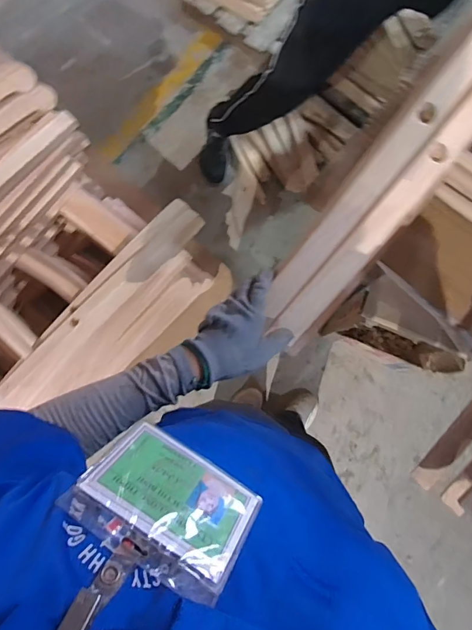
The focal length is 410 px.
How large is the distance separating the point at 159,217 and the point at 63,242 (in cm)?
51.5

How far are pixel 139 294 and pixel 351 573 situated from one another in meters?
0.666

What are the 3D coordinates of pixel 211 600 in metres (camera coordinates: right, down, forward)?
(-0.013, 0.148, 0.219)

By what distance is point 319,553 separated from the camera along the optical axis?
0.889 ft

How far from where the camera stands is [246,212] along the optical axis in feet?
4.940

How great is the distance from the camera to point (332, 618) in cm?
23.8

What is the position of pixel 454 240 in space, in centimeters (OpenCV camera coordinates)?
(39.6, -13.6, 73.8)

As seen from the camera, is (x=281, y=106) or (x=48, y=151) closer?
(x=48, y=151)

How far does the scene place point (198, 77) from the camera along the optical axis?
63.81 inches

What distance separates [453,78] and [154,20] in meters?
1.698

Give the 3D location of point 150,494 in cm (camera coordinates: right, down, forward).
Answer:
(-5.2, 10.8, 25.3)

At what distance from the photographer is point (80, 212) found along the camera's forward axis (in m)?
1.077

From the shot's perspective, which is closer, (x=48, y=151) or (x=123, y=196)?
(x=48, y=151)

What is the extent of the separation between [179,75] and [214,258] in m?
0.840

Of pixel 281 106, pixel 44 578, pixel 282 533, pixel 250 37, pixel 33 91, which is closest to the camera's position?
pixel 44 578

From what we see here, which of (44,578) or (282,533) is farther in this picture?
(282,533)

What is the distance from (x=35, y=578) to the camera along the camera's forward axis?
19.0 centimetres

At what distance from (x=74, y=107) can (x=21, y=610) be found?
1.685 meters

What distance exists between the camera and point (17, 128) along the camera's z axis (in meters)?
0.890

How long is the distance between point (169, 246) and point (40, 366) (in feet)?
1.002

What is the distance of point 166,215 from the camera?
80.6 centimetres

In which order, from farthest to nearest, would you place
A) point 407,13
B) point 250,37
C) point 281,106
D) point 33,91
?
point 250,37 → point 407,13 → point 281,106 → point 33,91

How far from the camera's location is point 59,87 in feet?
4.987
